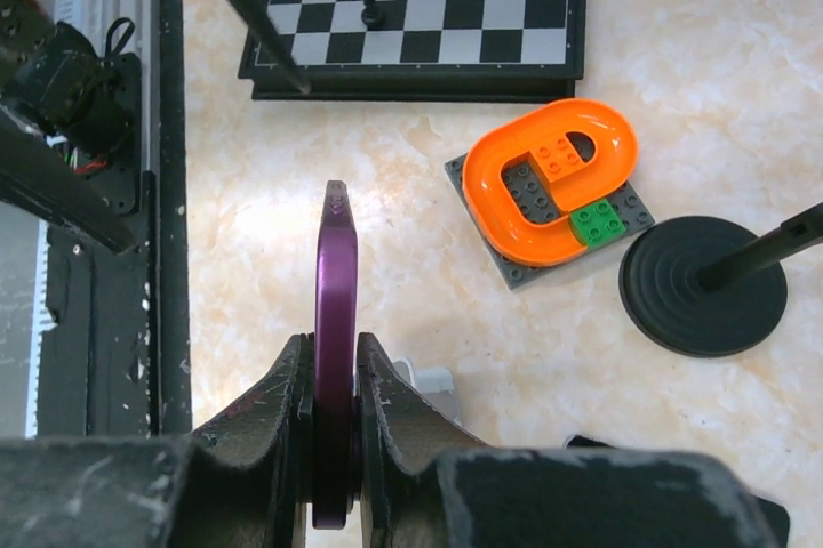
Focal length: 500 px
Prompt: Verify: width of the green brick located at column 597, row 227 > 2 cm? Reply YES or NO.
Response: YES

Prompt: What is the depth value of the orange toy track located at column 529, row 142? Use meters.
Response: 0.422 m

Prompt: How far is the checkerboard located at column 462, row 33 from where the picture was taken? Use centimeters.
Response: 44.5 cm

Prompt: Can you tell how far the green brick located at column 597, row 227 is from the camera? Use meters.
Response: 0.384 m

